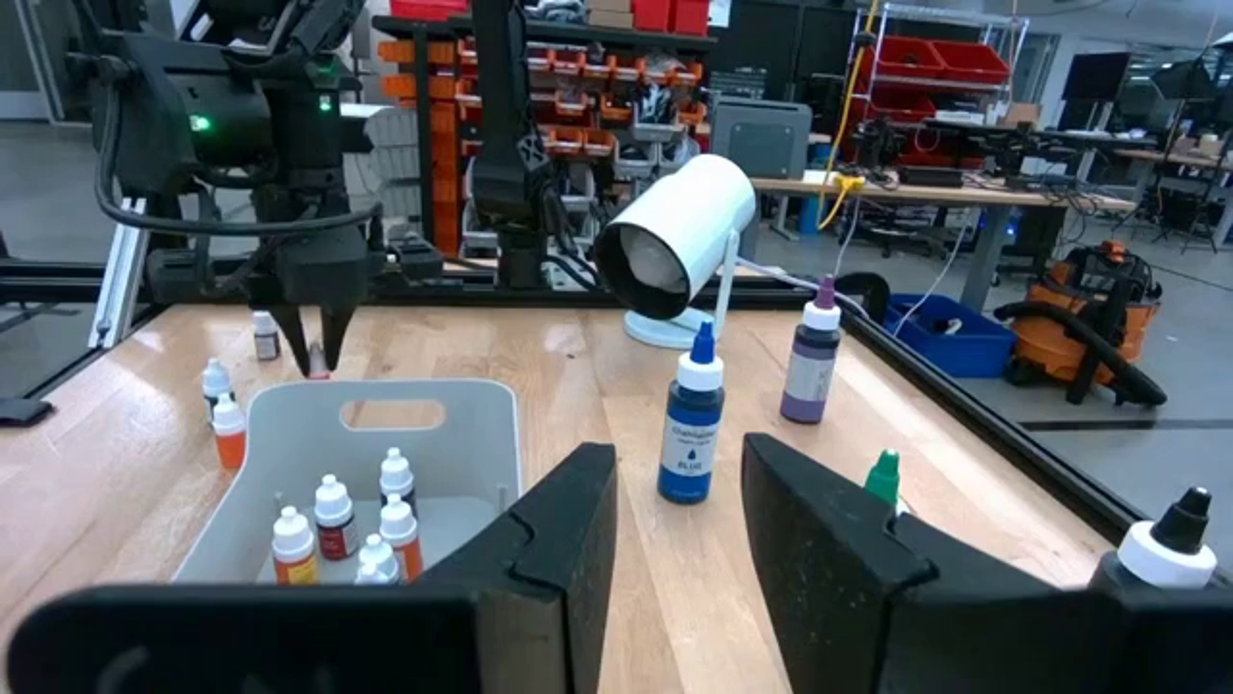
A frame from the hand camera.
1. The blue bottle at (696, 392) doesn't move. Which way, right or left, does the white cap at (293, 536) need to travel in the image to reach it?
right
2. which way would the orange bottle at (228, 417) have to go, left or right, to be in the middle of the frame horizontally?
right
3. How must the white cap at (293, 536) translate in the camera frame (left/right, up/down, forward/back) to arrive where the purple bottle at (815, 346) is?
right: 0.294 m, up: 0.089 m and forward: 0.167 m
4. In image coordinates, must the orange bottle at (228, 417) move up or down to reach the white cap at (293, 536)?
down
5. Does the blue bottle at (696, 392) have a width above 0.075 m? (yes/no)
no
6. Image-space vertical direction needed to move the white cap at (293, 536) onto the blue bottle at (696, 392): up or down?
up
